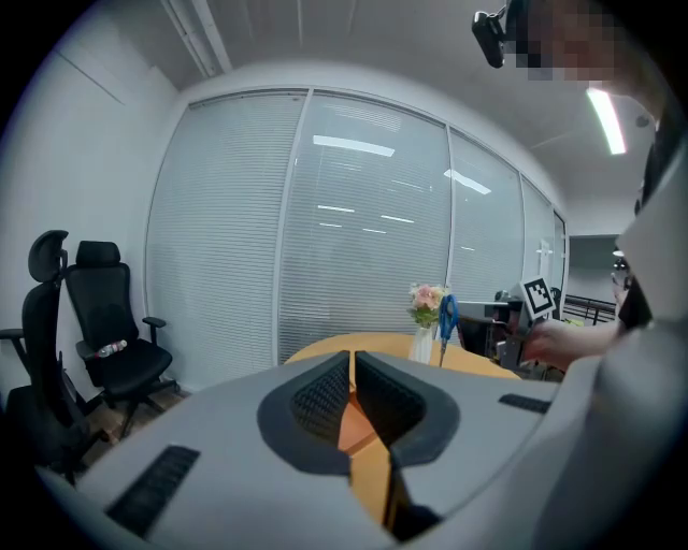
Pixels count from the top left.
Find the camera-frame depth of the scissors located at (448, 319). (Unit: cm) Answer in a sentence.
From where the picture was taken, the scissors located at (448, 319) is about 25.9 cm away.
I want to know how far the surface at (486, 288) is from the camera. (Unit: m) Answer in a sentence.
The distance from the camera to the surface at (486, 288) is 1.102 m.
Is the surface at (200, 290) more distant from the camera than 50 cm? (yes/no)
yes
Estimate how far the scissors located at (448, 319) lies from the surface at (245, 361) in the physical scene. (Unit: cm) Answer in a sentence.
The Euclidean distance from the surface at (245, 361) to the scissors located at (448, 319) measures 116.9 cm.
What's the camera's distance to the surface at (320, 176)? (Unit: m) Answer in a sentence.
The camera sees the surface at (320, 176) at a depth of 0.871 m.
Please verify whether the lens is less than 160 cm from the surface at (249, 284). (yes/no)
yes
